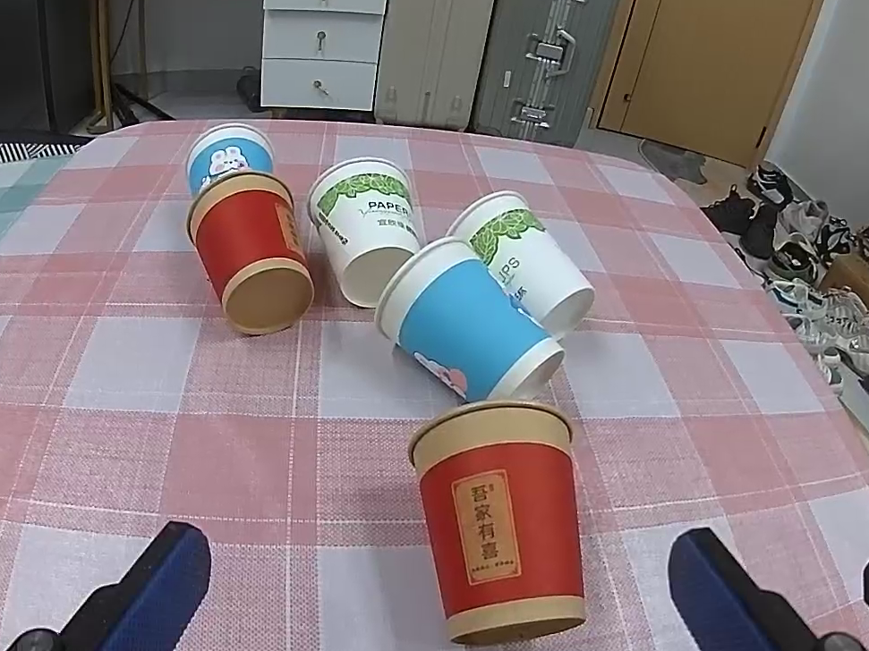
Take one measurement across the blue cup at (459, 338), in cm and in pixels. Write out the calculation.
Actual size: about 5.6 cm
Opposite edges: (427, 368), (507, 295)
Apparent size = sqrt((507 - 427)^2 + (368 - 295)^2) = 108 px
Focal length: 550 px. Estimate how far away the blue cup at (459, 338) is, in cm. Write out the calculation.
Distance from the camera = focal length * actual size / apparent size = 550 * 5.6 / 108 = 28.5 cm
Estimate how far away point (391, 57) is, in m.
1.409
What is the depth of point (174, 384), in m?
0.281
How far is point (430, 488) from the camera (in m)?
0.213
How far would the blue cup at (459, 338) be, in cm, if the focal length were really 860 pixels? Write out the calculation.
Distance from the camera = focal length * actual size / apparent size = 860 * 5.6 / 108 = 44.6 cm
